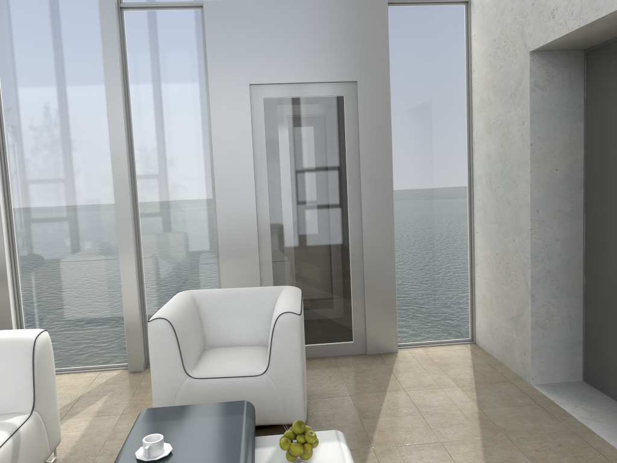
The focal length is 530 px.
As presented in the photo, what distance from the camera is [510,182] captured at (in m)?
3.60

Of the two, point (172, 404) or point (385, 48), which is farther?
point (385, 48)

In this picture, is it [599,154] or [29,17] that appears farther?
[29,17]

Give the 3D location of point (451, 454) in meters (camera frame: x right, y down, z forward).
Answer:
(0.71, 1.10, 2.65)

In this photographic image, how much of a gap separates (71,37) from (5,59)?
1.61ft

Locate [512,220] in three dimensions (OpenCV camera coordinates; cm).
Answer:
(137, -8, 360)

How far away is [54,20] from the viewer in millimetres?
3864

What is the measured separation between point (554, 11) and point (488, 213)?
1479mm

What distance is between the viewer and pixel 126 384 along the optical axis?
3.78 meters

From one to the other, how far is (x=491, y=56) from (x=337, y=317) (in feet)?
7.30

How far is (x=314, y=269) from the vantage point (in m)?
4.12

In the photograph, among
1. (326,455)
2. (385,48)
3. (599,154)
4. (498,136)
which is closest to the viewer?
(326,455)

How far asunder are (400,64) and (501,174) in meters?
1.16

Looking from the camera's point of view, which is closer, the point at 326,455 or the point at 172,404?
the point at 326,455

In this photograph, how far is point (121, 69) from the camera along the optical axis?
3.85 metres

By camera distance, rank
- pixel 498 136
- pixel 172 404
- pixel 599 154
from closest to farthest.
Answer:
pixel 172 404 < pixel 599 154 < pixel 498 136

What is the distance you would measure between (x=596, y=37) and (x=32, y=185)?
3849mm

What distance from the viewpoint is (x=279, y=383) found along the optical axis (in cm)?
283

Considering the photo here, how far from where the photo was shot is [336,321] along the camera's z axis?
418 cm

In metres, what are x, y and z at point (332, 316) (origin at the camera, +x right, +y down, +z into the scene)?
(0.19, 0.66, 4.17)

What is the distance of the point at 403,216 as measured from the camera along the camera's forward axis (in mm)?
4233

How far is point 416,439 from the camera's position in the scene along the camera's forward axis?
9.25 feet

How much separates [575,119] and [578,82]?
22 centimetres
